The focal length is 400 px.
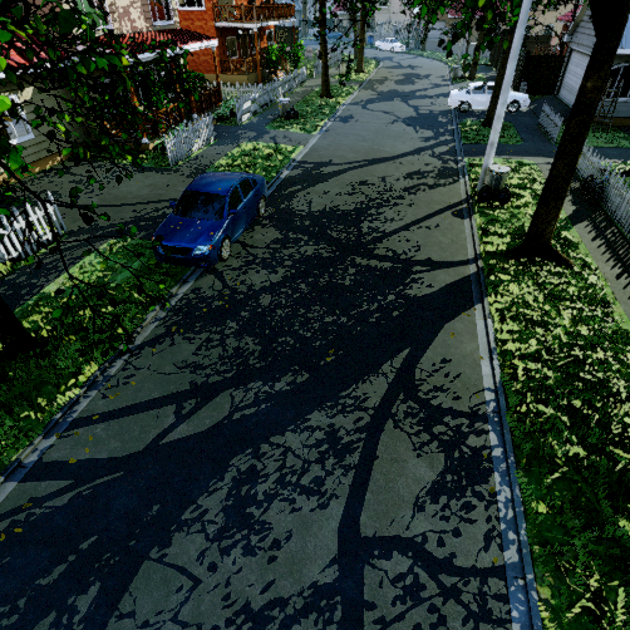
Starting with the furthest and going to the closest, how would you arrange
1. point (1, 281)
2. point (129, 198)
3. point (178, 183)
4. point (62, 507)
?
point (178, 183) > point (129, 198) > point (1, 281) > point (62, 507)

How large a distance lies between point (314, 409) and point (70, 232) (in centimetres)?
936

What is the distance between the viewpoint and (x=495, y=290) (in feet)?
30.6

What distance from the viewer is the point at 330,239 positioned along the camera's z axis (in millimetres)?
11425

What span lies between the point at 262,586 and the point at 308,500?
3.73 feet

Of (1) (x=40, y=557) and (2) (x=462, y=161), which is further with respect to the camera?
(2) (x=462, y=161)

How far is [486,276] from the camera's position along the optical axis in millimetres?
9813

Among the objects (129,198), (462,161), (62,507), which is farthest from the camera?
(462,161)

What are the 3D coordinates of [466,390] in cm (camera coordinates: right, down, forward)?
(265, 133, 692)

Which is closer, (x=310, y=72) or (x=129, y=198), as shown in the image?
(x=129, y=198)

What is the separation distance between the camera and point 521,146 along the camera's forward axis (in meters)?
18.1

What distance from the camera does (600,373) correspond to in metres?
7.00

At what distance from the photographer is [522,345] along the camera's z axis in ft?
25.1

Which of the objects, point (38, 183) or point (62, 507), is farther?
point (38, 183)

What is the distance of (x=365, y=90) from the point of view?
98.4 ft

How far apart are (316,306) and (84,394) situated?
4.68 metres

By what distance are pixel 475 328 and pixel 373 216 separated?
568 cm

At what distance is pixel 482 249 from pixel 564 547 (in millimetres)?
7684

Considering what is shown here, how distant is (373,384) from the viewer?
23.2 feet

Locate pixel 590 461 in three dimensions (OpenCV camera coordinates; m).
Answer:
(4.03, 2.13, 5.70)

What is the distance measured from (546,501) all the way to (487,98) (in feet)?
80.2

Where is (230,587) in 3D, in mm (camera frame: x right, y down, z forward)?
(-974, 3157, 4643)

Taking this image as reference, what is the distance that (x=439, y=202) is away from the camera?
13.4 m
